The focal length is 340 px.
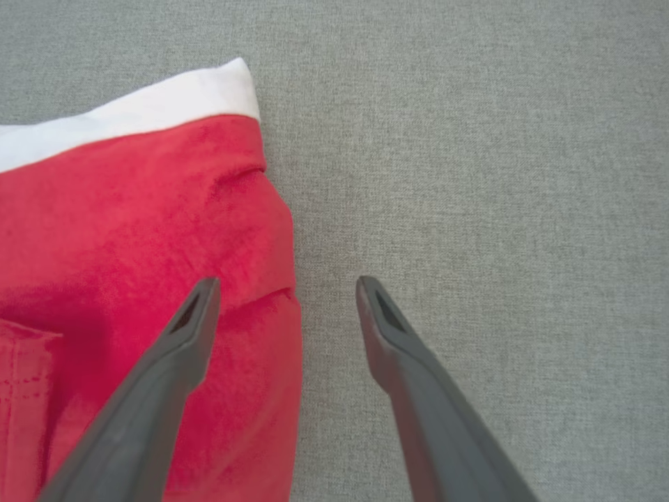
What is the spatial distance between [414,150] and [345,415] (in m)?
0.123

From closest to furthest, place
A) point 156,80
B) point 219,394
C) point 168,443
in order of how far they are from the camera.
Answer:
point 168,443 < point 219,394 < point 156,80

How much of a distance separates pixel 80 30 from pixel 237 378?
0.729 feet

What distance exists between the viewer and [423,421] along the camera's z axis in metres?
0.067

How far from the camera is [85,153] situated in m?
0.110

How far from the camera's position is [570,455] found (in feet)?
0.485

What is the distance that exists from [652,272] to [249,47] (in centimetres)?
22.0

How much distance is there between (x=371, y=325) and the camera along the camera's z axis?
91 mm

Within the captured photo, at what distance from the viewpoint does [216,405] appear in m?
0.107

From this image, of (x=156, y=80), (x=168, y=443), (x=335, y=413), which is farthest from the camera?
(x=156, y=80)

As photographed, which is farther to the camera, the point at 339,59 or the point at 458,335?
the point at 339,59

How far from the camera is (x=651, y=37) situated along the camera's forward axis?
0.190 meters

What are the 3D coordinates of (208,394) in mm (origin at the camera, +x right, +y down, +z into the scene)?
(-40, 46, 106)

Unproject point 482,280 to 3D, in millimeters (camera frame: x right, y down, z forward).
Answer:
(63, 13, 154)

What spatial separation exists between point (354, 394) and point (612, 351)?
4.34 inches

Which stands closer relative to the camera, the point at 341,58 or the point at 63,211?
the point at 63,211

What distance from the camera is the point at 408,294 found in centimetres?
15.2

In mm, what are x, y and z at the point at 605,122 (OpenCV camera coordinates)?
(130, -62, 173)

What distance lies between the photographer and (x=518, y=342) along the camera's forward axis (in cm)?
15.1

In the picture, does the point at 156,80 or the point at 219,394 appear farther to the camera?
the point at 156,80

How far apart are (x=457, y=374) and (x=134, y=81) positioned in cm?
21.5

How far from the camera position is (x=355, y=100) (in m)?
0.170

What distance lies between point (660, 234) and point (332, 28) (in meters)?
0.186
